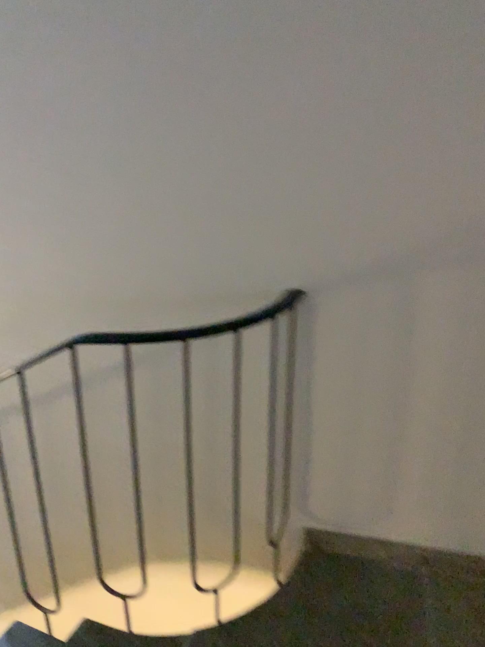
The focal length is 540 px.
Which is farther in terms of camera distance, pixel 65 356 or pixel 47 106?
pixel 65 356

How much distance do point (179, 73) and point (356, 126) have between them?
0.49 meters

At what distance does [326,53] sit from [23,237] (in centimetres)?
106

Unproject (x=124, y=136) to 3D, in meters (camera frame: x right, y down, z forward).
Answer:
(-0.33, -0.51, 1.51)

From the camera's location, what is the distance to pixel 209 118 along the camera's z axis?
1.44 m

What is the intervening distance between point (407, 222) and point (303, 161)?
12.5 inches

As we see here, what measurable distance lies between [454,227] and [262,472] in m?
0.98

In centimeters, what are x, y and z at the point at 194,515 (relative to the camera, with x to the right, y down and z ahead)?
(-17, 72, 193)

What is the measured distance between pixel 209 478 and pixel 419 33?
147 cm

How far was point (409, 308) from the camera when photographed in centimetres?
149

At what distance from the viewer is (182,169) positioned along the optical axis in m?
1.51

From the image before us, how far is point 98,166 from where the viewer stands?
1563mm

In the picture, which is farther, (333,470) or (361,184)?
(333,470)

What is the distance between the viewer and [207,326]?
1.65 meters

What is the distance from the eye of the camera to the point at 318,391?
1.64 m

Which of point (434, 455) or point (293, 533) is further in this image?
point (293, 533)

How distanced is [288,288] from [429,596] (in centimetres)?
104

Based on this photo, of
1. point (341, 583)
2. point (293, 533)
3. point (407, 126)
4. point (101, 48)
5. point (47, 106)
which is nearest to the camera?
point (407, 126)

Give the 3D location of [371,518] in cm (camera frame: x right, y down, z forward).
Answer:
(43, 66, 176)

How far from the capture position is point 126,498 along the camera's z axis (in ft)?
6.68

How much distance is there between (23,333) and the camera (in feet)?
6.01

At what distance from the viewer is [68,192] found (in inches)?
63.6

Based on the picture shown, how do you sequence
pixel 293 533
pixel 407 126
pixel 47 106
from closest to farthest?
pixel 407 126 → pixel 47 106 → pixel 293 533
